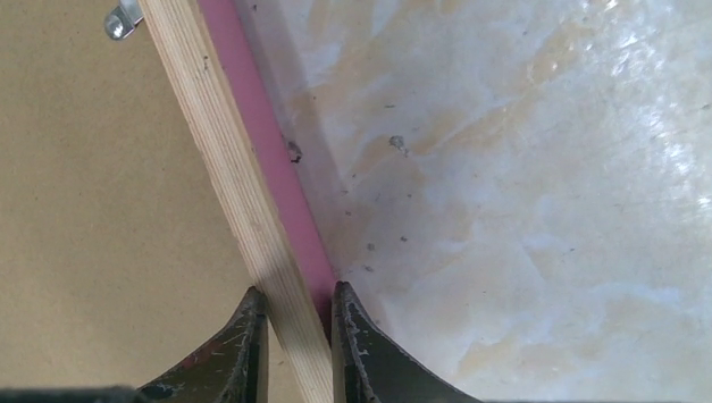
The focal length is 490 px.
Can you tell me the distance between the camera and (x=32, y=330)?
0.188 metres

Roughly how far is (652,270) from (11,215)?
8.11 inches

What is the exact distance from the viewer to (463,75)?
12.7 centimetres

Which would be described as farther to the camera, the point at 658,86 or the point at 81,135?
the point at 81,135

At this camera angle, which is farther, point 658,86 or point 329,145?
point 329,145

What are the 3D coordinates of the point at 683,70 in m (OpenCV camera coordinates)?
(0.073, -0.029, 0.116)

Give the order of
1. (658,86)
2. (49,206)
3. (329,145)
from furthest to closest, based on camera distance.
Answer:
(49,206), (329,145), (658,86)

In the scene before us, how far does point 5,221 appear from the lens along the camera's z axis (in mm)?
171

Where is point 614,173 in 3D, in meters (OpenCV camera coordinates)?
(0.064, -0.007, 0.126)

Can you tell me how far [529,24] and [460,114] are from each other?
0.025 meters

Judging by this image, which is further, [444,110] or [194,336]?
[194,336]

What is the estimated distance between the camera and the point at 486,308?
0.146 m

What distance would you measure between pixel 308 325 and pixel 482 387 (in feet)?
0.203

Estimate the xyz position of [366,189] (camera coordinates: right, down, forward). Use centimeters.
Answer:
(0.3, -0.3, 14.2)

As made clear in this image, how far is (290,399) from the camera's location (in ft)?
0.547

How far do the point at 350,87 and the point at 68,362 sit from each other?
6.34 inches

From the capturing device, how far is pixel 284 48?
13.4 cm

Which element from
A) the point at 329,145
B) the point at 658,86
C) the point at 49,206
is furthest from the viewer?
the point at 49,206

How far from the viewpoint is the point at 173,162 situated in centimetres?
14.5

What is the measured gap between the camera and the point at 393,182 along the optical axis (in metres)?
0.139

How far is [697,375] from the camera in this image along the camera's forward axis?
13.8cm

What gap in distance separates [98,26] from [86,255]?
0.257 ft

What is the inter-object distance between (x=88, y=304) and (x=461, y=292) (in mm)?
135
